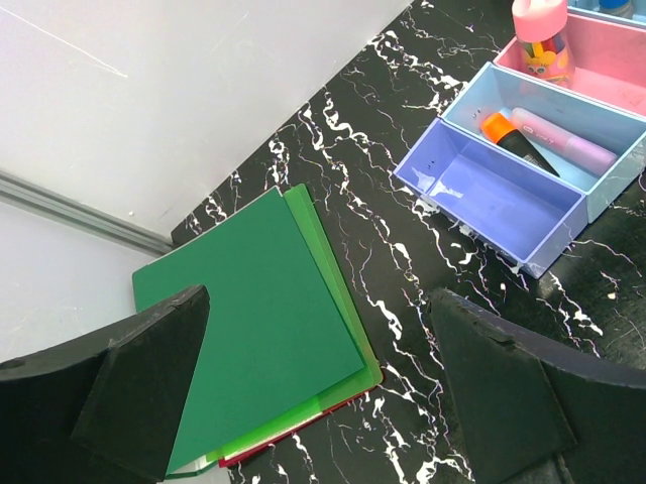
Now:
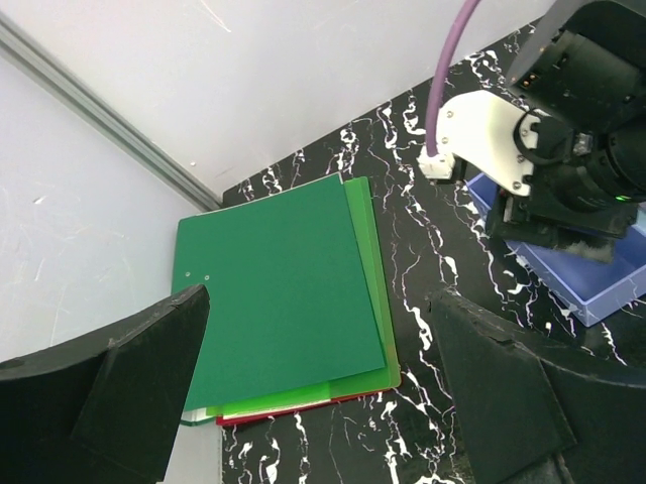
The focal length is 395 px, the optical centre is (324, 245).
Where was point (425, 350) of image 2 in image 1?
[398, 340]
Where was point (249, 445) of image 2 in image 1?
[257, 477]
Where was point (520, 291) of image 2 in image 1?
[470, 260]
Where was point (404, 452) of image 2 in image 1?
[402, 443]
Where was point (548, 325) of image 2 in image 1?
[502, 286]
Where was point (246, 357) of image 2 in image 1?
[231, 394]
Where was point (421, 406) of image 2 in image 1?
[407, 395]
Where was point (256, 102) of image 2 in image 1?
[176, 137]
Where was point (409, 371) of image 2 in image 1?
[388, 364]
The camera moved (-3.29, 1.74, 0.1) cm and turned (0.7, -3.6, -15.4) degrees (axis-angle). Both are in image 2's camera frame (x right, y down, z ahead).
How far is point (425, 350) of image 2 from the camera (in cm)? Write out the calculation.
In image 1: (398, 340)
Lens distortion: small
With the camera's turn undone = (398, 340) rotated by (-0.7, 3.6, 15.4) degrees = (395, 366)
Parallax in x = 395 - 425 = -30 px
Pixels from centre = 395 - 324 = 71 px
Depth = (focal length × move right - pixels from centre × move ahead) / parallax = (395 × (-3.29) - 71 × 0.1) / (-30) = (-1299.55 - 7.1) / (-30) = -1306.65 / (-30) = 43.6 cm
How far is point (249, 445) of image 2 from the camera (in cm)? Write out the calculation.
In image 1: (257, 477)
Lens distortion: small
With the camera's turn undone = (257, 477) rotated by (-0.7, 3.6, 15.4) degrees = (222, 458)
Parallax in x = 222 - 249 = -27 px
Pixels from centre = 222 - 324 = -102 px
Depth = (focal length × move right - pixels from centre × move ahead) / parallax = (395 × (-3.29) - (-102) × 0.1) / (-27) = (-1299.55 - (-10.2)) / (-27) = -1289.35 / (-27) = 47.8 cm
